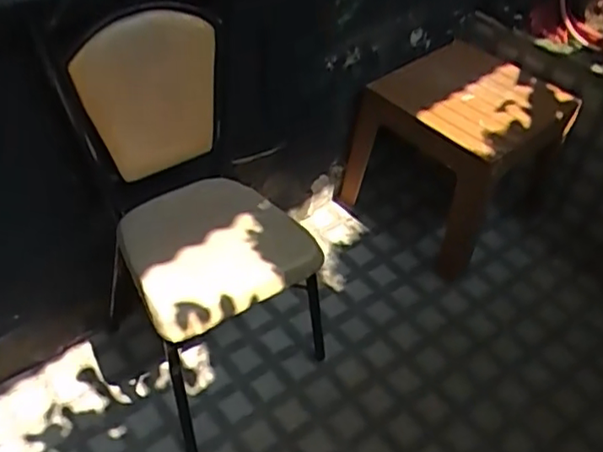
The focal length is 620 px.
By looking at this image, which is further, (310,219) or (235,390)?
(310,219)

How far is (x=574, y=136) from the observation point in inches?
65.73

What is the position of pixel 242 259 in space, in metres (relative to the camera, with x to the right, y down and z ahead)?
(-0.114, 0.065, 1.209)

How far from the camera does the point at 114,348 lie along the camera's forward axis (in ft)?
5.148

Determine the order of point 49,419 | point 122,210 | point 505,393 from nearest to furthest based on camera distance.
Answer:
point 122,210 → point 49,419 → point 505,393

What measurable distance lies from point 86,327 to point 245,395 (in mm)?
423

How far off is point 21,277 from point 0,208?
234 millimetres

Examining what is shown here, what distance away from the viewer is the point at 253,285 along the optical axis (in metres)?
1.161

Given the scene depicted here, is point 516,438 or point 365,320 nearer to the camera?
point 516,438

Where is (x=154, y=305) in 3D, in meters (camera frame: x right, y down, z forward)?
(-0.270, 0.147, 1.150)

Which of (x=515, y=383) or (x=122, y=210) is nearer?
(x=122, y=210)

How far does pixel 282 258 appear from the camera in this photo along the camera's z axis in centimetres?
121.9

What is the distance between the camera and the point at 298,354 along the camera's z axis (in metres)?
1.602

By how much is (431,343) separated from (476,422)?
0.222 meters

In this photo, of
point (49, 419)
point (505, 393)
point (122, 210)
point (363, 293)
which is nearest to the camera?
point (122, 210)

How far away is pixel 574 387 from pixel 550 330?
161 millimetres

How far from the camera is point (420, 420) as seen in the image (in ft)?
5.052

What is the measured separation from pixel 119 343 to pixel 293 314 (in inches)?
17.67

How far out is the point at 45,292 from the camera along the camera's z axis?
4.618 feet

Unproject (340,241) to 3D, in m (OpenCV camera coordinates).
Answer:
(0.114, 0.046, 1.835)

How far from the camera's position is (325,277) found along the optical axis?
5.738ft

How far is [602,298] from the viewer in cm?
170.0

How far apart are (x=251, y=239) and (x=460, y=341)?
2.363 feet
